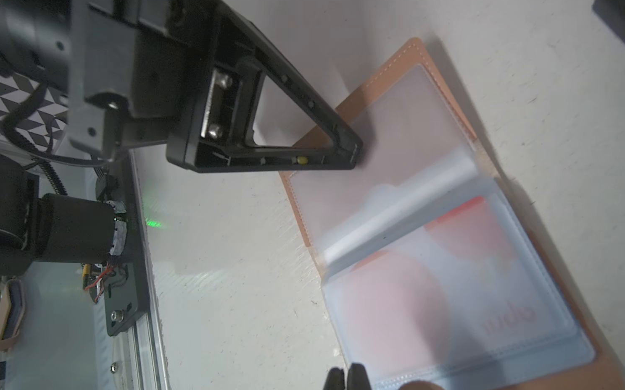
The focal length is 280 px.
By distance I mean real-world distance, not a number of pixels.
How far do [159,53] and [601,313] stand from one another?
187mm

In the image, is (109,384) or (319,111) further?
(109,384)

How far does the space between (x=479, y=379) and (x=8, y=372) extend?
742 mm

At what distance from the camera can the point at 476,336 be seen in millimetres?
108

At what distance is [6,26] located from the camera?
13.1cm

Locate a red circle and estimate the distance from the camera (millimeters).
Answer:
[399, 312], 125 millimeters

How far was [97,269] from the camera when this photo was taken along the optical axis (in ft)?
1.12

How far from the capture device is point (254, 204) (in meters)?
0.21

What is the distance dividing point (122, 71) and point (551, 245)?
17.3 centimetres

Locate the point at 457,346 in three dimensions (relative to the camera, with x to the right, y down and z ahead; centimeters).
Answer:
(6.0, 5.9, 11.1)

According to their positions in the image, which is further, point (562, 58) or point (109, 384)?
point (109, 384)

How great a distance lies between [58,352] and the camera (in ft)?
1.27

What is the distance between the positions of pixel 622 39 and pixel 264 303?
196 mm

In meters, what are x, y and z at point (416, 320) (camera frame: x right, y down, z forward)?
(0.047, 0.053, 0.121)

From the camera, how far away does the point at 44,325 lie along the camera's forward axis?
432 millimetres

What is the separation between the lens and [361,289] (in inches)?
5.37

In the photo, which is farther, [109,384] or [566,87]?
[109,384]

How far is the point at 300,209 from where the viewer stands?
18.1 centimetres
